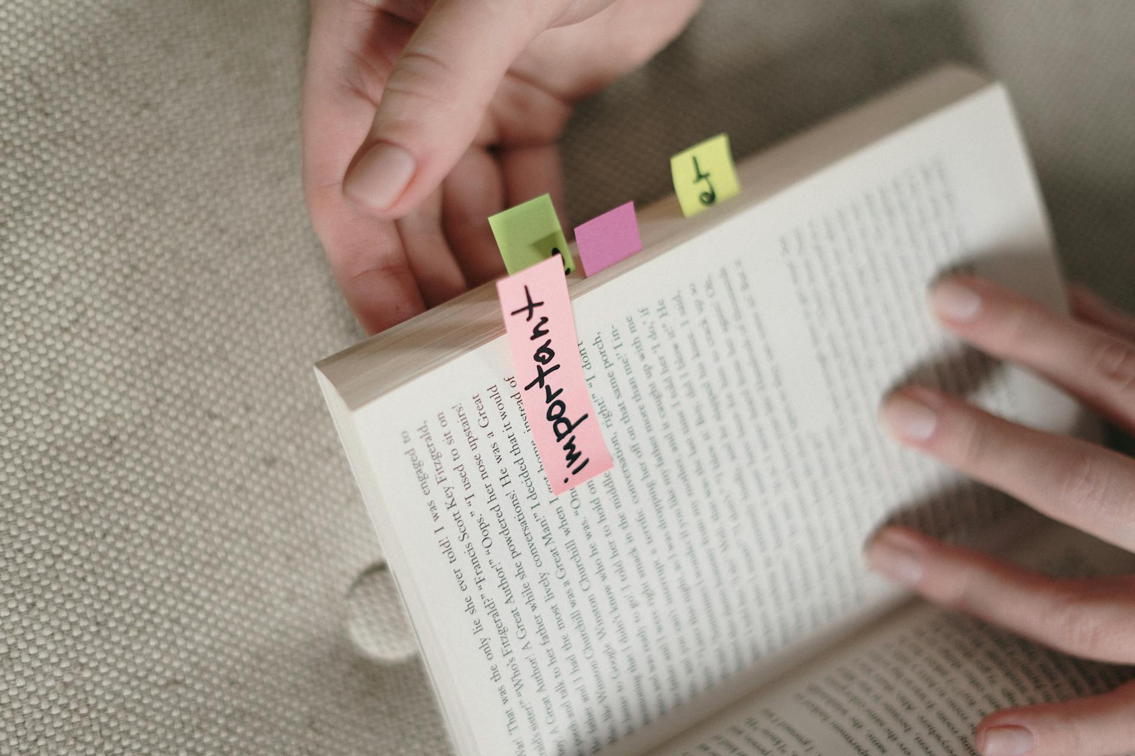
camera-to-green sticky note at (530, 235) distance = 18.1 cm
